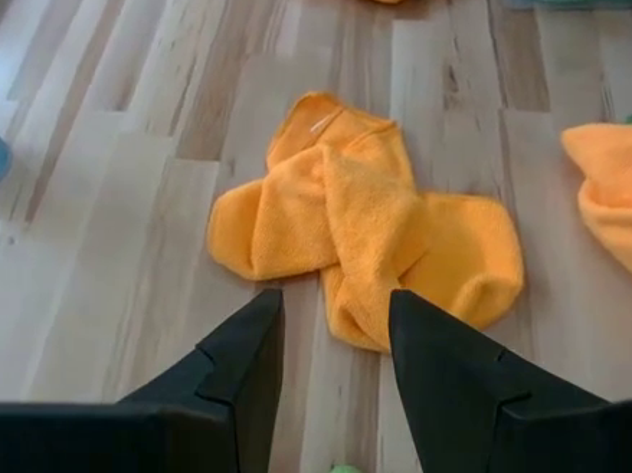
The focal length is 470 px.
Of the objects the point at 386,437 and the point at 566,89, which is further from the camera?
the point at 566,89

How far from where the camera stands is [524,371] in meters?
0.07

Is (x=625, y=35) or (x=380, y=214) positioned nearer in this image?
(x=380, y=214)

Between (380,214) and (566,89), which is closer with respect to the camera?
(380,214)

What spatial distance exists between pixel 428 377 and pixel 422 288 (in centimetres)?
23.1

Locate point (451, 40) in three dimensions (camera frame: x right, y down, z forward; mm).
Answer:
(123, -178, 426)

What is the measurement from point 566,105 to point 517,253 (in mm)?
159

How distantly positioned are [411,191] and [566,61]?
8.81 inches

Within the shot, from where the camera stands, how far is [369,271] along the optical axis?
275mm

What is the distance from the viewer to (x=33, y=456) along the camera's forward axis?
0.113ft

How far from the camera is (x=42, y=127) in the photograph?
0.39 meters

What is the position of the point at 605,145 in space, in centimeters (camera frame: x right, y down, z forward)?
(19.8, -6.2, 32.3)

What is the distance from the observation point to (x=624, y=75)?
40.6cm

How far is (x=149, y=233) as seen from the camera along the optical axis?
34.3 cm

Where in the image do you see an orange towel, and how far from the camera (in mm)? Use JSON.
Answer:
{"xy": [362, 236], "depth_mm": 284}

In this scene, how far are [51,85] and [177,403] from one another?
44.3cm

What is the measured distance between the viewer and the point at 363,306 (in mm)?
278

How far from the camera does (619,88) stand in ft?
1.31
